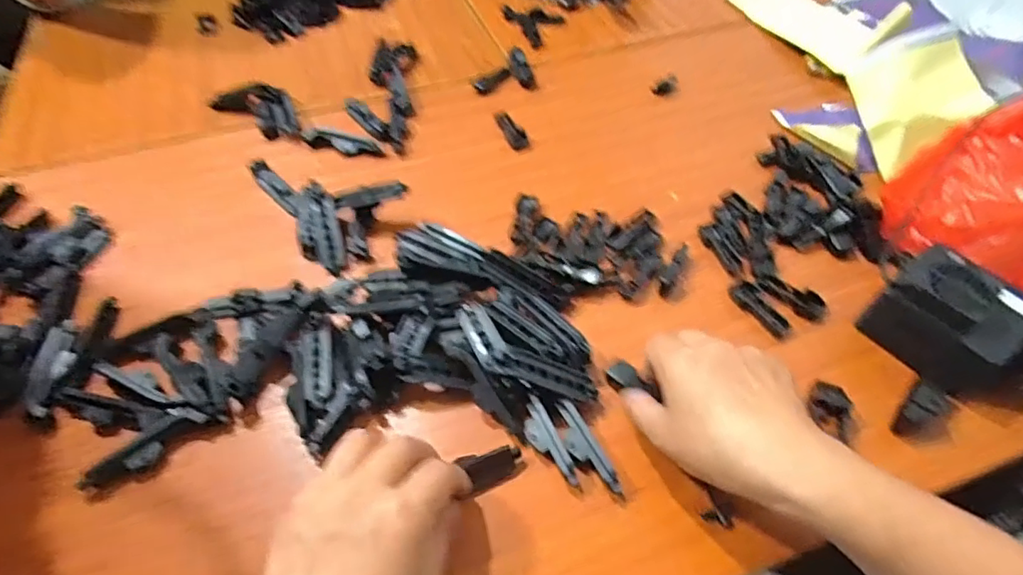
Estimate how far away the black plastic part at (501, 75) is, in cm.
58.3
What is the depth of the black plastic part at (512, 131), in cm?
52.8
